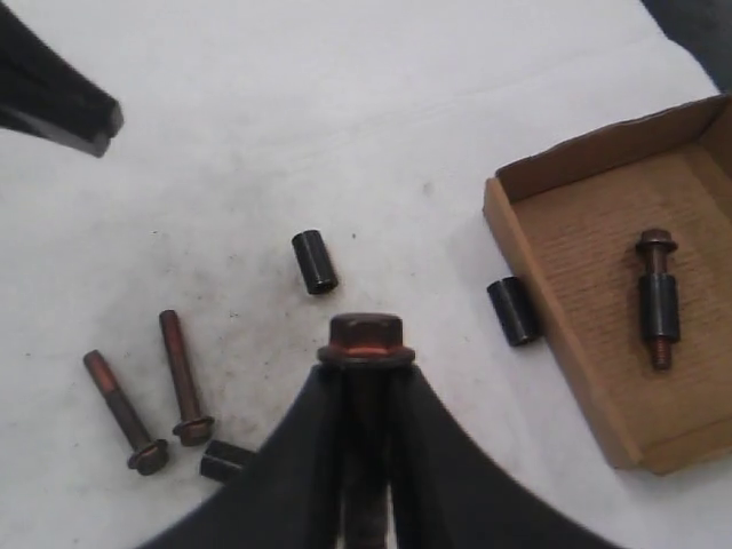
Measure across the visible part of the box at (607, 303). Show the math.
Physical span ~ 17.2 cm
Opposite edges: (607, 127), (607, 458)
Apparent span = 458 - 127 = 331 px
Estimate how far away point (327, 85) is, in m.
0.38
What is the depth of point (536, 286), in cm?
27.9
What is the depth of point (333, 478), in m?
0.09
